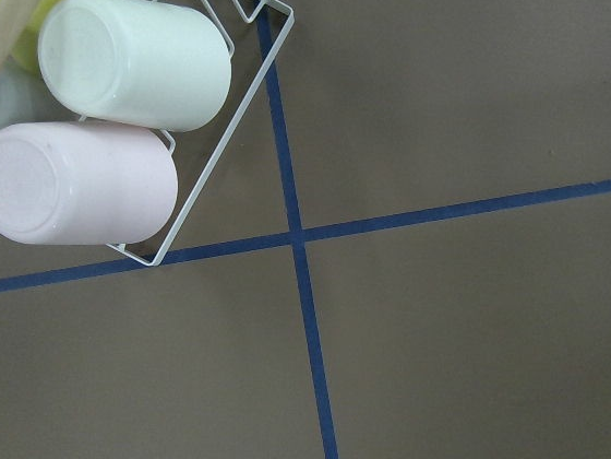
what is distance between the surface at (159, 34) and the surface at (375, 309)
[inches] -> 9.5 inches
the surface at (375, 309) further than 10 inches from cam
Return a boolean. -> true
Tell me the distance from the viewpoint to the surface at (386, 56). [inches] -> 15.9 inches
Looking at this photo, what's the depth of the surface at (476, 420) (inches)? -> 14.9 inches
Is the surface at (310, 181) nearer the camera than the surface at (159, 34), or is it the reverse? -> the surface at (159, 34)
